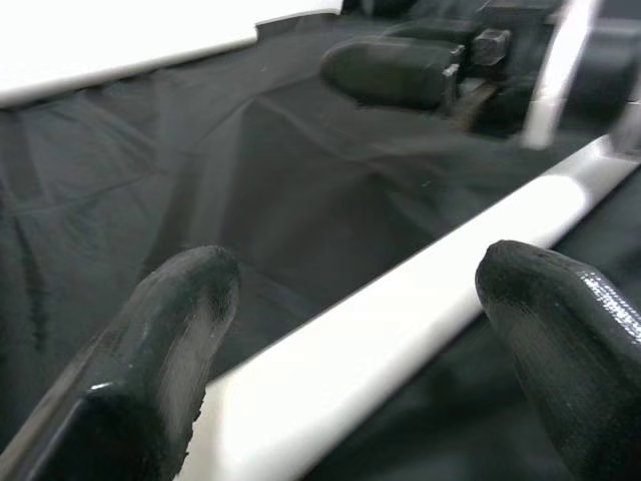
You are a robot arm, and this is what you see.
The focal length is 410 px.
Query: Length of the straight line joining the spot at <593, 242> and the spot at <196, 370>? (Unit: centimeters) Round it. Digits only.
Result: 19
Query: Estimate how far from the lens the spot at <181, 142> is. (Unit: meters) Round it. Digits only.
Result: 0.32
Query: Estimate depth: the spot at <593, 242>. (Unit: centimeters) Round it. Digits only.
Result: 19
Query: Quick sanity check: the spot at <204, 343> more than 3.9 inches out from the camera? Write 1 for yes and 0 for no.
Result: 0
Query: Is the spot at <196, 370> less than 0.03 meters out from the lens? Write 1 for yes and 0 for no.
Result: 0
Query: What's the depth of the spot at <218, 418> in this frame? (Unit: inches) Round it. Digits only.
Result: 4
